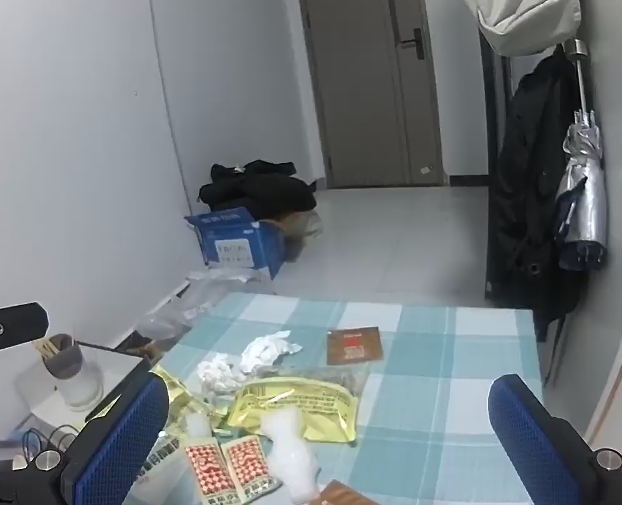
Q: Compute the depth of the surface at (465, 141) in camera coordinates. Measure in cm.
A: Looks like 227.3 cm.
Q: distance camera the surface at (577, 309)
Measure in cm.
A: Its depth is about 55.0 cm.
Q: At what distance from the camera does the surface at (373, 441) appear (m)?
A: Looks like 0.302 m.
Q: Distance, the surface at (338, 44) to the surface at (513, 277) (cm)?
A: roughly 229.2 cm
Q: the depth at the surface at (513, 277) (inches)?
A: Estimated at 21.5 in.
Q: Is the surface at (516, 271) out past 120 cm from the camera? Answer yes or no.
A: No
